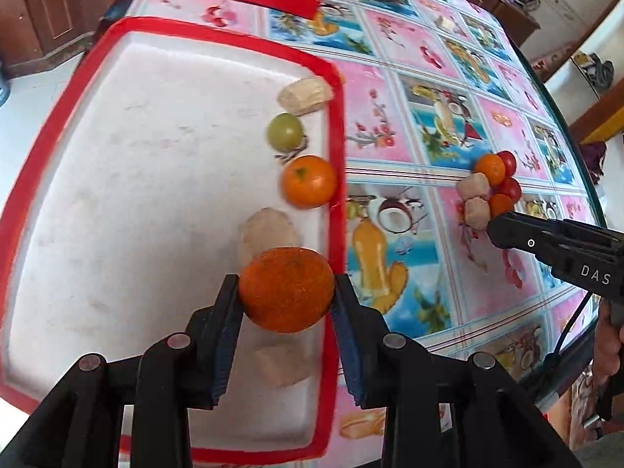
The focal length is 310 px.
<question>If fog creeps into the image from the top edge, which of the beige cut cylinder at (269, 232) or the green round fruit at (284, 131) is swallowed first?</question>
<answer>the green round fruit</answer>
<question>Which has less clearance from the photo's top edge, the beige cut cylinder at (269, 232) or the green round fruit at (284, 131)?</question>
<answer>the green round fruit</answer>
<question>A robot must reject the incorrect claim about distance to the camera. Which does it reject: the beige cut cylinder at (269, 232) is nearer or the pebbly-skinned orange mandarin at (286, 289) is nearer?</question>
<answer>the beige cut cylinder is nearer</answer>
